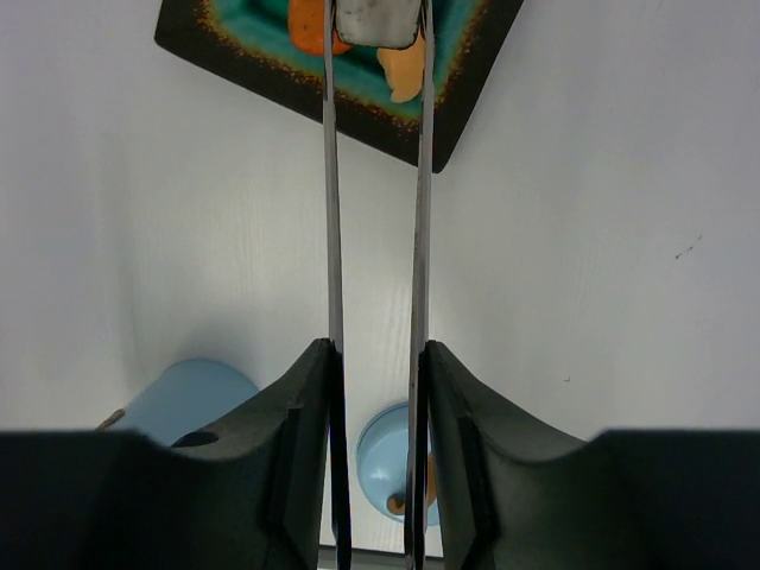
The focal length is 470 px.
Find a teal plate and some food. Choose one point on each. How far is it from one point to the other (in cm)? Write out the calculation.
Teal plate: pixel (233, 38), depth ≈ 29.7 cm
Food: pixel (401, 64), depth ≈ 29.0 cm
Offset across the image ≈ 11.0 cm
Depth offset = 29.7 - 29.0 = 0.7 cm
Total distance = √(offset across the image² + depth offset²) = √(11.0² + 0.7²) = 11.0 cm
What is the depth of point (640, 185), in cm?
32.3
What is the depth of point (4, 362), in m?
0.39
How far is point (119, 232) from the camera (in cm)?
35.3
